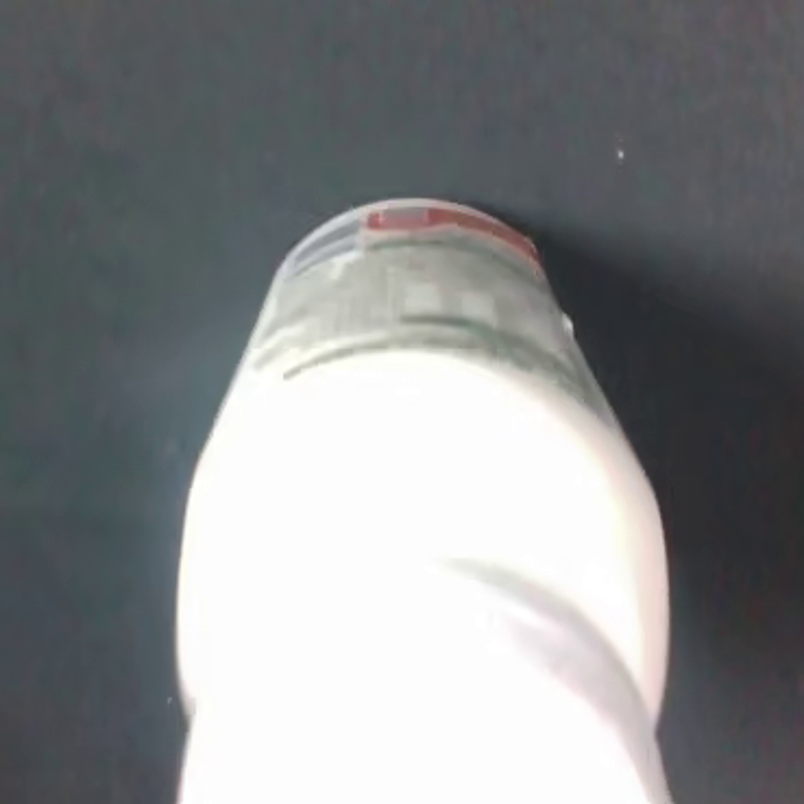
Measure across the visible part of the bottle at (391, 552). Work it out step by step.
True size ≈ 5.1 cm
Edge pixels: (184, 552), (663, 552)
Size in pixels = 663 − 184 = 479 px
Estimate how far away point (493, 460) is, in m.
0.130
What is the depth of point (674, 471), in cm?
25.1
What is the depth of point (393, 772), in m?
0.105
